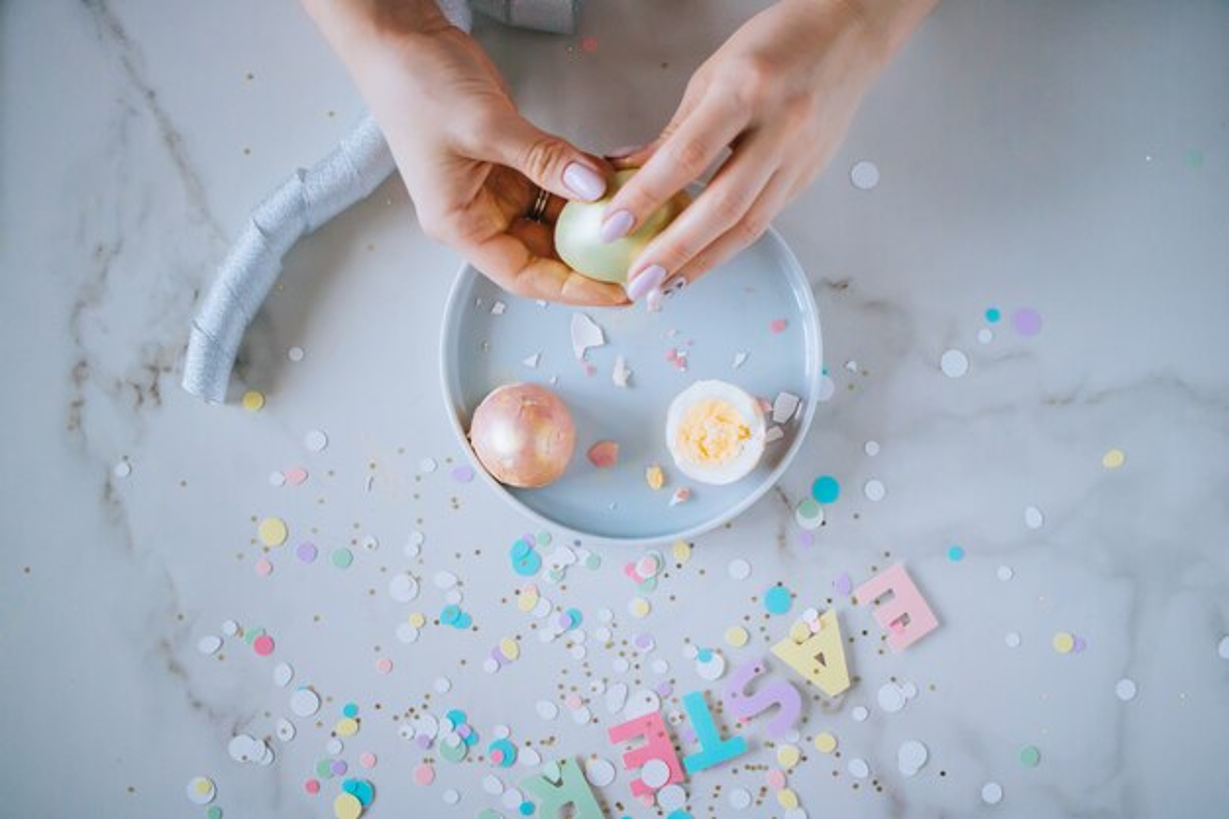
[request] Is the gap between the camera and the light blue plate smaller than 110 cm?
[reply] Yes.
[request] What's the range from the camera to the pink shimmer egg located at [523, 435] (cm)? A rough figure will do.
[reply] 69
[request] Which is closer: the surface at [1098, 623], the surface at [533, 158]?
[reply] surface at [533, 158]
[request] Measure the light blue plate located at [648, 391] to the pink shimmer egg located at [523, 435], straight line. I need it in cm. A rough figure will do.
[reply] 7
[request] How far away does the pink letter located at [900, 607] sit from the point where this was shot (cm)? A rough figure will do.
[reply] 73
